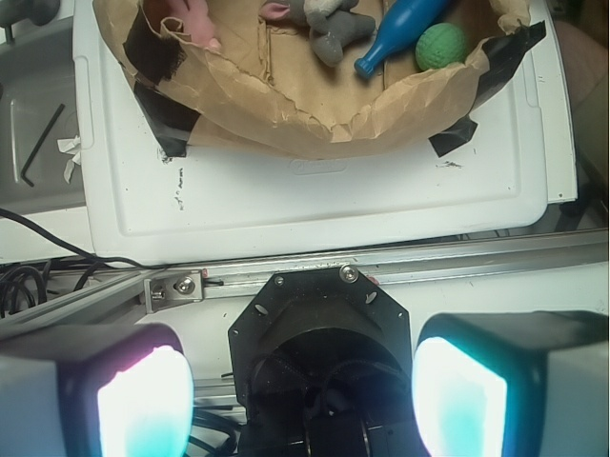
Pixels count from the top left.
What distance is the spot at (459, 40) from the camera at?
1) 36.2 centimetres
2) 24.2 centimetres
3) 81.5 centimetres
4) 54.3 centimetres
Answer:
2
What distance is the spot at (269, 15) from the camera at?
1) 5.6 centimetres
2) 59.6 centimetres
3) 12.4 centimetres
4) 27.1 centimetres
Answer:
4
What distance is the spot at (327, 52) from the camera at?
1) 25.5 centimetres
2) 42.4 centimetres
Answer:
1
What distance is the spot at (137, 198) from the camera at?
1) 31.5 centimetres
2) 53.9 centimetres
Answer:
1
